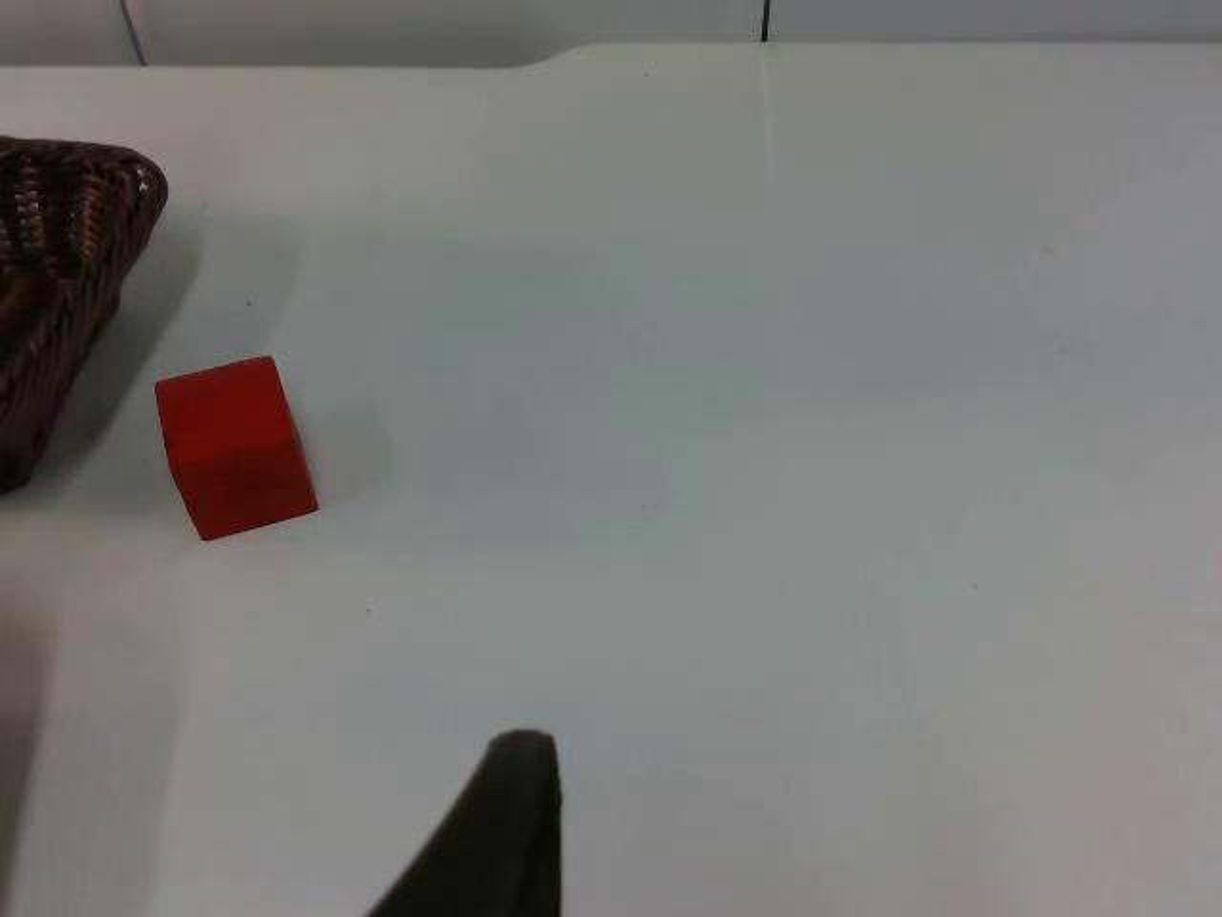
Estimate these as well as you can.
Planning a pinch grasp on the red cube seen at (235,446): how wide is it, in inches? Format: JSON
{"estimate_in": 2.0}
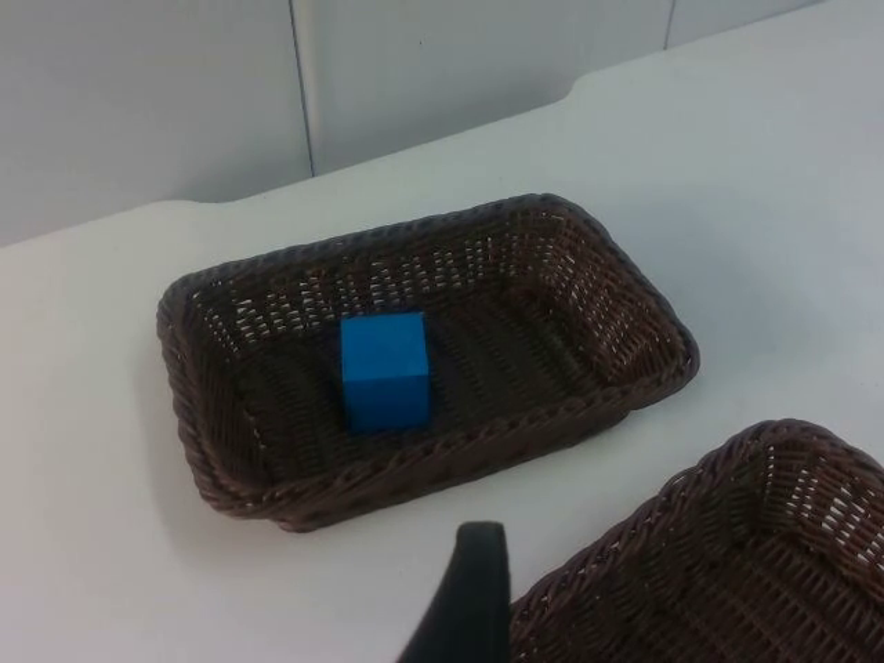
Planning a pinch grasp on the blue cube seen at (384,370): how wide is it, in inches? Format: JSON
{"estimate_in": 2.0}
